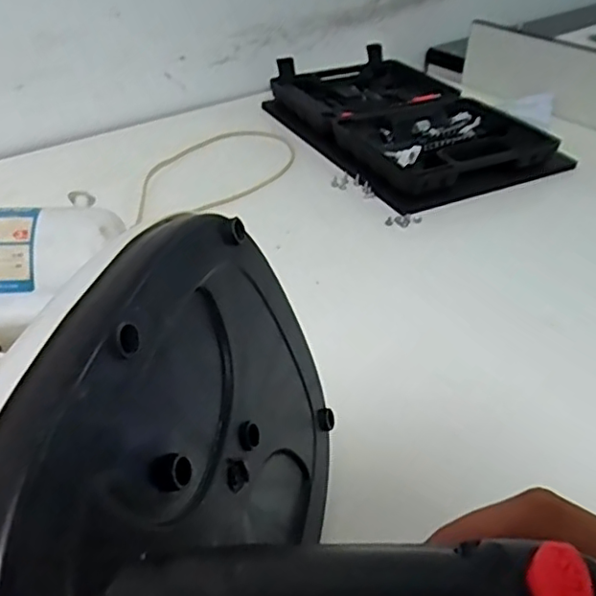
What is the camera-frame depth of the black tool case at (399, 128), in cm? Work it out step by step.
Edges: (276, 60), (514, 185)
True span parallel to the image plane ≈ 33.8 cm
Span in pixels = sqrt((514 - 276)^2 + (185 - 60)^2) = 269 px
Focal length ≈ 600 px
Distance from the camera = focal length * true span / span in pixels = 600 * 33.8 / 269 = 75.4 cm
